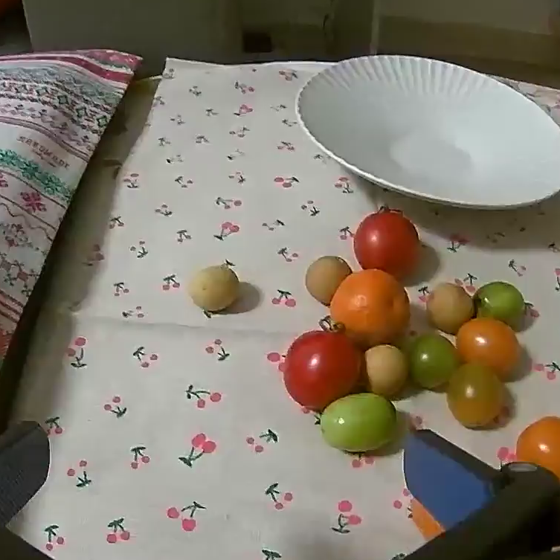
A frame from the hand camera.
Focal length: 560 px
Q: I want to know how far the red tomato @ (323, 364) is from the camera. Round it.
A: 25 centimeters
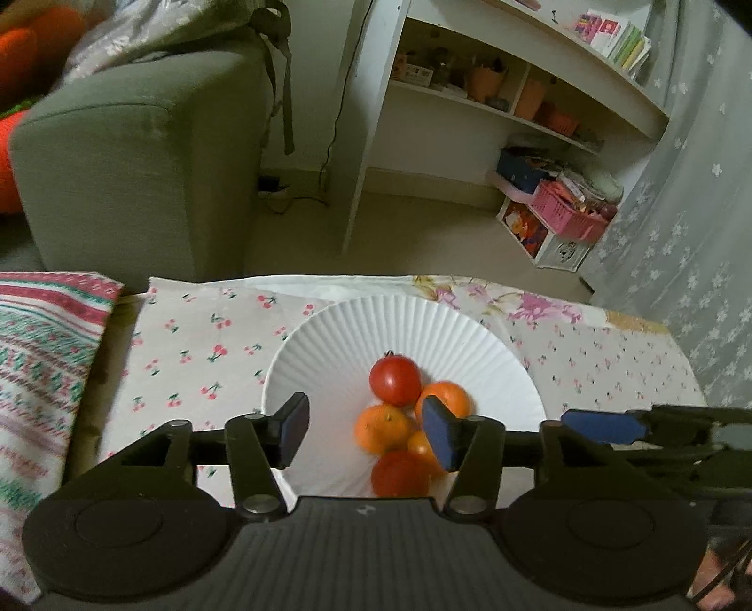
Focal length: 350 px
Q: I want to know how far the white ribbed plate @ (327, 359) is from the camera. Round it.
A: 26 centimeters
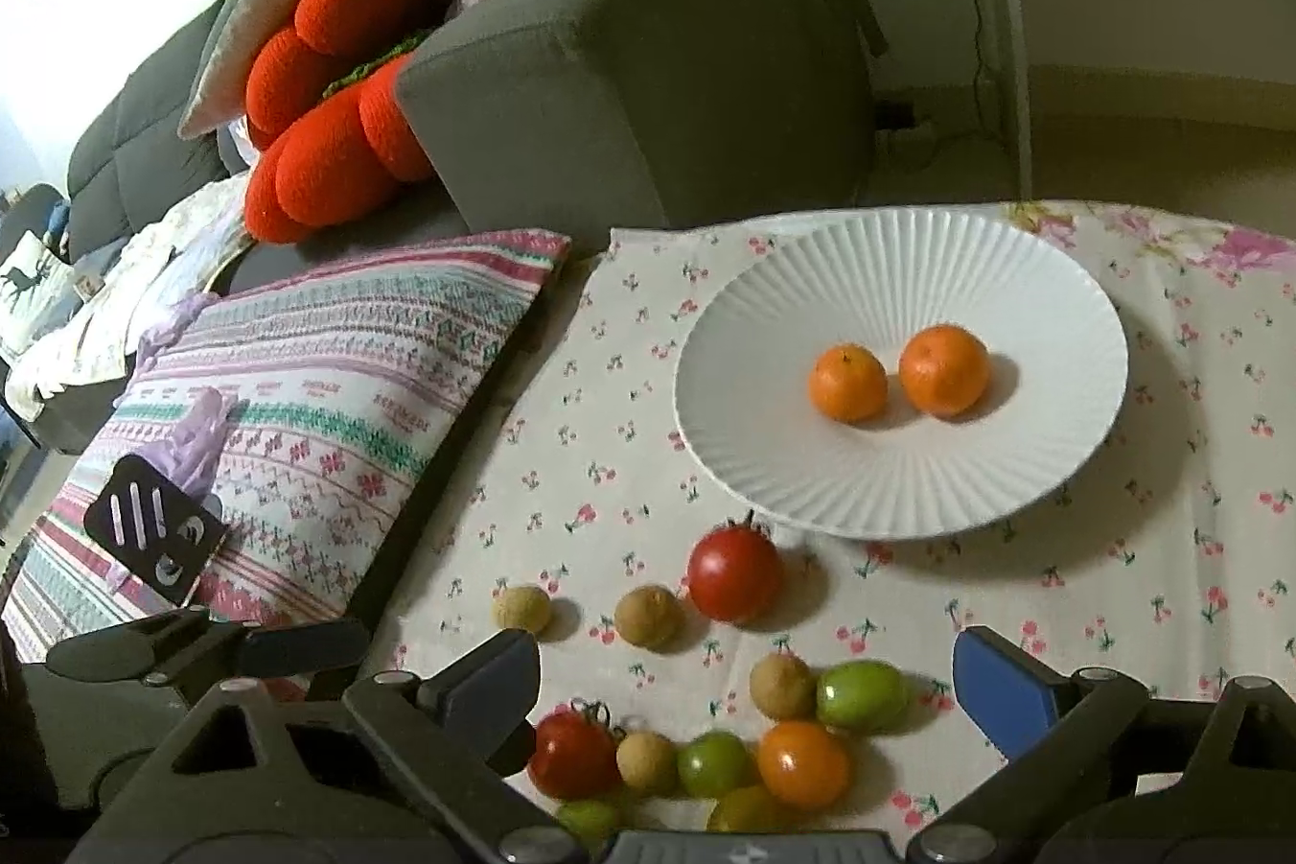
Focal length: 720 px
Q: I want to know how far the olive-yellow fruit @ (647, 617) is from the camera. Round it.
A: 29 centimeters
